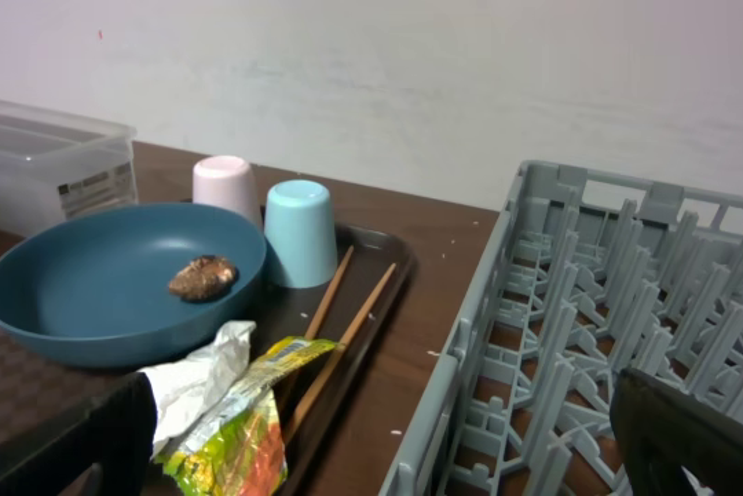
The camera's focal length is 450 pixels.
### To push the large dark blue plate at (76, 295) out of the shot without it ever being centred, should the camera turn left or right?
Right.

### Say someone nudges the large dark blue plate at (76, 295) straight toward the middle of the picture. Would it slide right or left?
Right.

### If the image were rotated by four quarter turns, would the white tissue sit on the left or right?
Left.

